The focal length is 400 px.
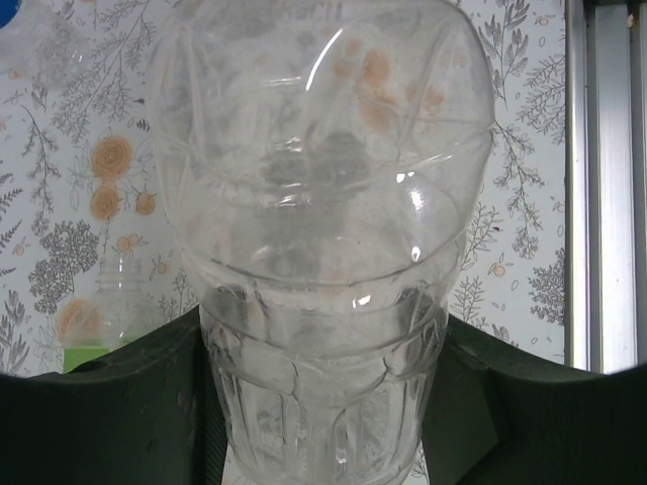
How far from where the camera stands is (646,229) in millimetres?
274

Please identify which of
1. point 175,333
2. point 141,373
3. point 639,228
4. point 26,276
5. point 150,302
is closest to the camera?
point 141,373

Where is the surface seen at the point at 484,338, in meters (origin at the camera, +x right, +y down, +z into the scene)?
(0.038, 0.022, 0.092)

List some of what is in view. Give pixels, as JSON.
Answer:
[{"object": "clear unlabelled bottle", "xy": [324, 193]}]

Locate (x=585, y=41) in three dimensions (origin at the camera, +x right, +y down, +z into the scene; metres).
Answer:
(0.202, -0.153, 0.298)

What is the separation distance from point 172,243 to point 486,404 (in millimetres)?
302

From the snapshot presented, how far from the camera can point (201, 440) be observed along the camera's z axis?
0.101 m

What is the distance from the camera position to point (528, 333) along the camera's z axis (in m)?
0.277

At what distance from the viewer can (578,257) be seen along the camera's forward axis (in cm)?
27.8

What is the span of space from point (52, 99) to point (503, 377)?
443 millimetres

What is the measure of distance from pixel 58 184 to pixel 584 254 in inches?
17.14

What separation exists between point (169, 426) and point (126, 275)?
0.283 meters

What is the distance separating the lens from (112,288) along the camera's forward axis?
1.090ft

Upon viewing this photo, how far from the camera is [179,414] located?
86mm

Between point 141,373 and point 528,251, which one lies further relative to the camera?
point 528,251

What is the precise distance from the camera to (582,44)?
0.298 m

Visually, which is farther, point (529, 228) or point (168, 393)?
point (529, 228)

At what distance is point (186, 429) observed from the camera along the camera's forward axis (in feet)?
0.297
